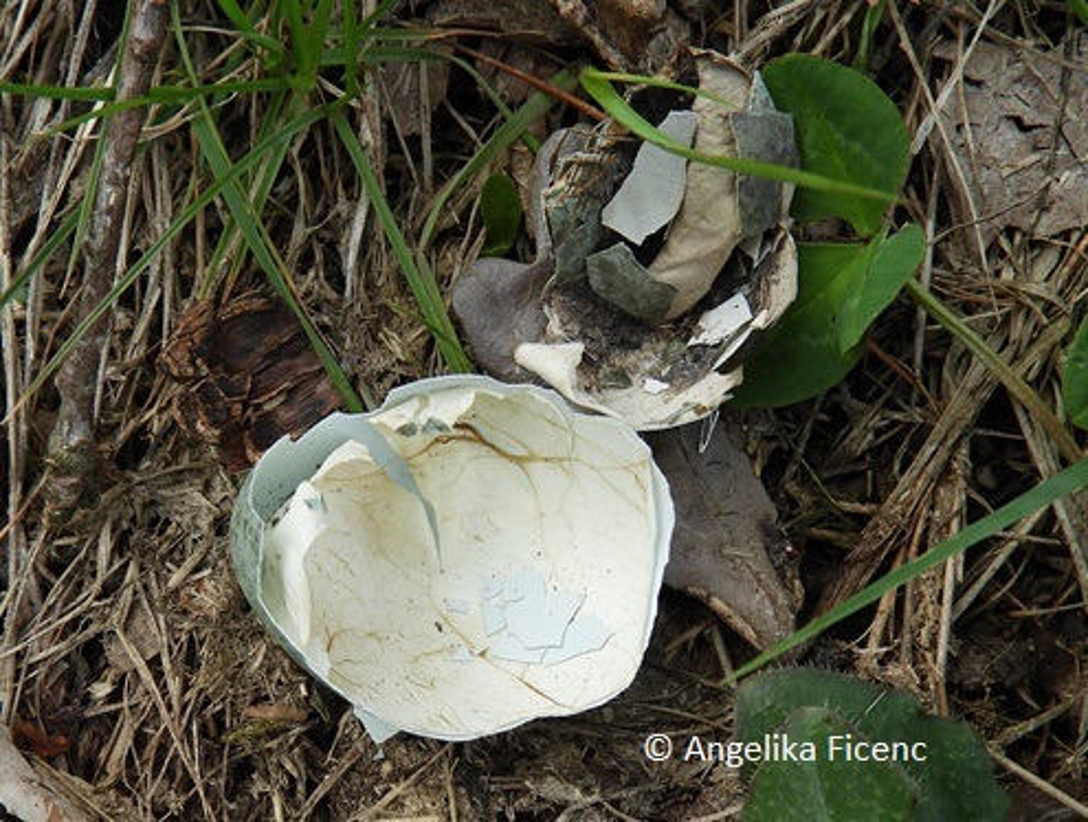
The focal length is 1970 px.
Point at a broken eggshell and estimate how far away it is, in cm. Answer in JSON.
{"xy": [460, 557], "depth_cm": 17.7}
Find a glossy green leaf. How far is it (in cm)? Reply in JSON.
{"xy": [827, 317], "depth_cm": 17.1}
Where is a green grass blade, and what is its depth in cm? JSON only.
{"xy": [165, 238], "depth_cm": 17.3}
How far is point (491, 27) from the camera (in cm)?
18.1
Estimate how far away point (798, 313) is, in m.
0.172
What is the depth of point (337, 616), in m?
0.174
